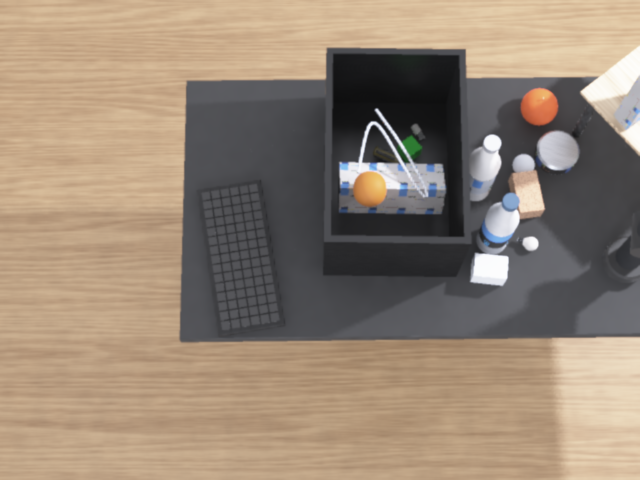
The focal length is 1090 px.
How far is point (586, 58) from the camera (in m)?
3.120
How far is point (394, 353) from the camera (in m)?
2.863
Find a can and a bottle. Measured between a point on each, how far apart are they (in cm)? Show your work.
Can: at (556, 152), depth: about 217.9 cm
Bottle: at (499, 225), depth: about 200.5 cm
Difference in the image plane: about 20.5 cm
Depth difference = 217.9 - 200.5 = 17.4 cm
Distance = sqrt(difference in the image plane^2 + depth difference^2) = sqrt(20.5^2 + 17.4^2) = 26.9 cm
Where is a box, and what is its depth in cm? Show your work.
Pixel: (527, 193)
Edge pixels: (521, 172), (531, 216)
Apparent size = sqrt((531 - 521)^2 + (216 - 172)^2) = 45 px
True size: about 8.9 cm
Depth = focal length * true size / apparent size = 1090 * 8.9 / 45 = 215.6 cm
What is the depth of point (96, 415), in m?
2.811
